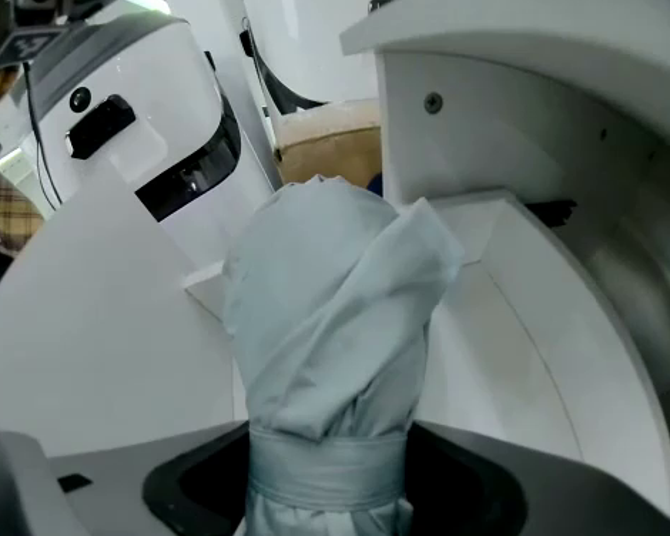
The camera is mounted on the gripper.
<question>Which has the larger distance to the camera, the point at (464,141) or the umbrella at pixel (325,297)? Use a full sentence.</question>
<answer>Of the point at (464,141) and the umbrella at pixel (325,297), the one with the larger depth is the point at (464,141).</answer>
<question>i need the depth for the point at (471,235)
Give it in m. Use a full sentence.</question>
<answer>The distance between the lens and the point at (471,235) is 0.182 metres.</answer>
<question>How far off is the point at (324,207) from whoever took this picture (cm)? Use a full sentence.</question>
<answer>From where the picture was taken, the point at (324,207) is about 9.2 centimetres away.</answer>
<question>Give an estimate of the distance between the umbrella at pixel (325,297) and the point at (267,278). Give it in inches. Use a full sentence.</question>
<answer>The Euclidean distance from the umbrella at pixel (325,297) to the point at (267,278) measures 1.1 inches.</answer>
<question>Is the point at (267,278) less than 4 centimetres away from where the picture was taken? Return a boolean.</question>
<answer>False</answer>
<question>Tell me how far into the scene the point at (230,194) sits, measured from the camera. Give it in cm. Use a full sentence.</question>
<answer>The range from the camera to the point at (230,194) is 50.9 centimetres.</answer>
